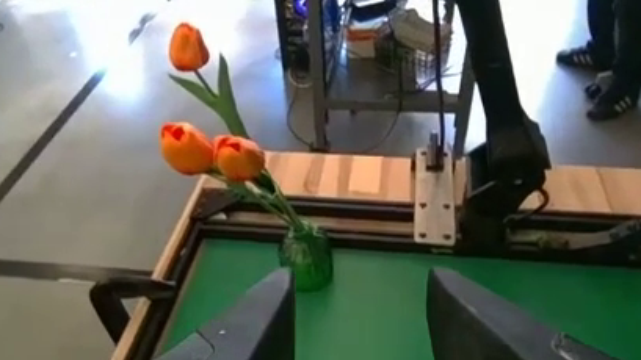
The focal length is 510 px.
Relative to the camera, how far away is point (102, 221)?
1945 millimetres

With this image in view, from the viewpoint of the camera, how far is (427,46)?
1.989 meters

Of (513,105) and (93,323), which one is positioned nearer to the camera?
(513,105)

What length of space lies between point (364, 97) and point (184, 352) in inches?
79.99

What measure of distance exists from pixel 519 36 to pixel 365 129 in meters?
1.253

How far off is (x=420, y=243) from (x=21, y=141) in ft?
7.762

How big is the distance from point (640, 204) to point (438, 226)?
0.279 metres

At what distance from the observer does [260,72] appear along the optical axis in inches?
108.89

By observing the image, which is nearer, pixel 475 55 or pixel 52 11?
pixel 475 55

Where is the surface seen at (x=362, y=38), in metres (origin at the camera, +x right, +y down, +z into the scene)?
(0.183, -0.616, 2.249)

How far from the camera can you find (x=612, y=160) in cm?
206.4

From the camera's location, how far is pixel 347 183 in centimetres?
73.0

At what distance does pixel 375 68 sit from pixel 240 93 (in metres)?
0.763

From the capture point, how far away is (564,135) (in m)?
2.210

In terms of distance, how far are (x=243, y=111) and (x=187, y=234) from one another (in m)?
1.884

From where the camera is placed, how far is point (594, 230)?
2.073ft

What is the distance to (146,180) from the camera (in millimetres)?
2119

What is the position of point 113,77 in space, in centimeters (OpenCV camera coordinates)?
(-114.6, -56.6, 281.8)

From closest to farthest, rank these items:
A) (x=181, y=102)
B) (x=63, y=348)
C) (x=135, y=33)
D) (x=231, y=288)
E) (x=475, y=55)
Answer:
1. (x=475, y=55)
2. (x=231, y=288)
3. (x=63, y=348)
4. (x=181, y=102)
5. (x=135, y=33)

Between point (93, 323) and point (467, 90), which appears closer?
point (93, 323)

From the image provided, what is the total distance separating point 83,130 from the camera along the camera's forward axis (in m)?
2.437

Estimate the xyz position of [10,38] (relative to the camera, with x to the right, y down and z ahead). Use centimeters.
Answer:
(-200.7, -91.5, 327.8)

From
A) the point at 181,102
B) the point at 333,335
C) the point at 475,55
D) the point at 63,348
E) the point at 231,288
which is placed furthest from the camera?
the point at 181,102
